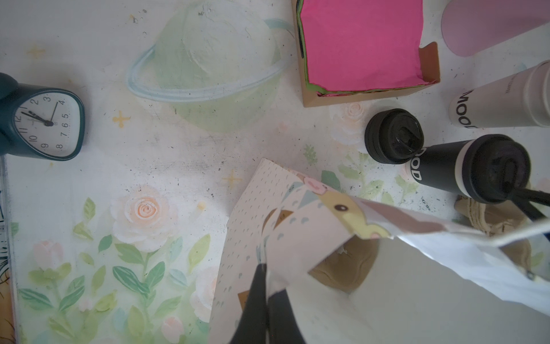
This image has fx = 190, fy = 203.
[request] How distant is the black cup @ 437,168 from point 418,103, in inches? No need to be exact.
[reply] 5in
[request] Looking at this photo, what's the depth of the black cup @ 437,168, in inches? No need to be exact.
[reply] 12in
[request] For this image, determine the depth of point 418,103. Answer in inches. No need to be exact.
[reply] 14in
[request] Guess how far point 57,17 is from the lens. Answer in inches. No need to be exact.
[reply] 11in
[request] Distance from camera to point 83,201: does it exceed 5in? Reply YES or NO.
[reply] YES
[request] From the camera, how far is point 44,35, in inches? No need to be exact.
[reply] 11in
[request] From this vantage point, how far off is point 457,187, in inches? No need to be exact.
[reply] 11in
